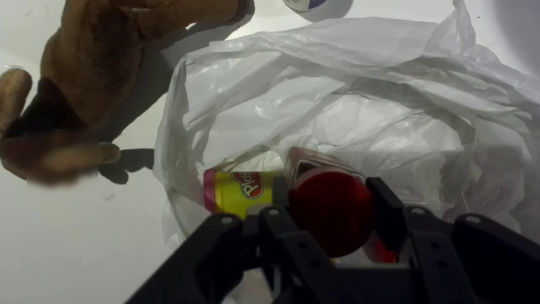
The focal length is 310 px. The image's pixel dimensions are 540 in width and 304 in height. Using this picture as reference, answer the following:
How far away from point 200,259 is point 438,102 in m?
0.198

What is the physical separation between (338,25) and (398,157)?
0.126 m

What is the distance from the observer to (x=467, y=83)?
0.602 feet

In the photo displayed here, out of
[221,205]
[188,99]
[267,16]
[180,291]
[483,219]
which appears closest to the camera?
[180,291]

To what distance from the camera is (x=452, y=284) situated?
7.8 centimetres

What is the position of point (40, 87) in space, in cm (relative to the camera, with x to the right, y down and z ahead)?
(-15.9, -4.6, 21.3)

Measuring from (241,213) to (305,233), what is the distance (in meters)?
0.139

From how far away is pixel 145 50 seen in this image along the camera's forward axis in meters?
0.259

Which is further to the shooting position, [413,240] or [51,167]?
[51,167]

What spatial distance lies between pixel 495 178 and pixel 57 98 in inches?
12.45

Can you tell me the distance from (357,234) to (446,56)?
0.114m

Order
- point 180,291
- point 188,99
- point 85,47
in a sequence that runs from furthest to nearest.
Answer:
point 188,99 → point 85,47 → point 180,291

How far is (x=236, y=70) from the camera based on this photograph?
0.675ft

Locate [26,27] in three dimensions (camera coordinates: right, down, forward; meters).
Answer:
(-0.206, -0.106, 0.261)

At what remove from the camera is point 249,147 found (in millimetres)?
233

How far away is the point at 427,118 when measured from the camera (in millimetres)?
257

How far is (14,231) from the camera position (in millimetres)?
291

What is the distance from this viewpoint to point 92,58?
0.184m

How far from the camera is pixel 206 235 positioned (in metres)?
0.108

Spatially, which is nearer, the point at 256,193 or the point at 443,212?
the point at 256,193

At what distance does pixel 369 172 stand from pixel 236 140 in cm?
11.7

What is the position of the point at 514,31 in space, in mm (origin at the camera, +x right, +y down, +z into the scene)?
(195, -98, 248)

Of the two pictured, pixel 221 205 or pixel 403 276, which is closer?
pixel 403 276
